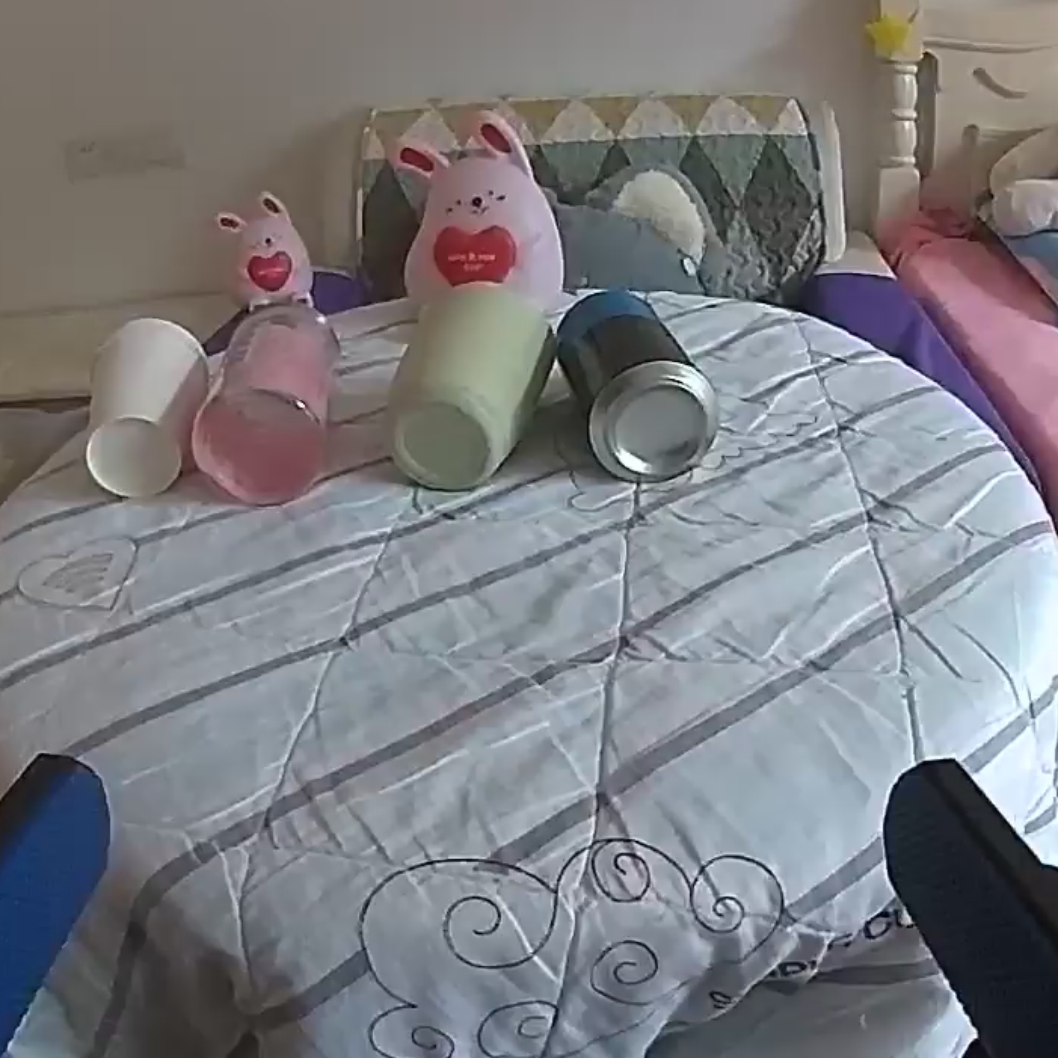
> If we cropped this photo down to only its left half, would the white cup located at column 141, row 409 still be in it?
Options: no | yes
yes
> If the frame were rotated by one half-turn, where would the pale green cup located at column 468, row 394 sit relative to the dark blue metal cup located at column 639, row 384, right or left?
Options: right | left
right
> To slide the white cup located at column 141, row 409 until it touches the pale green cup located at column 468, row 394, which way, right or left, must the white cup located at column 141, row 409 be pushed as seen in the image?
Options: right | left
right
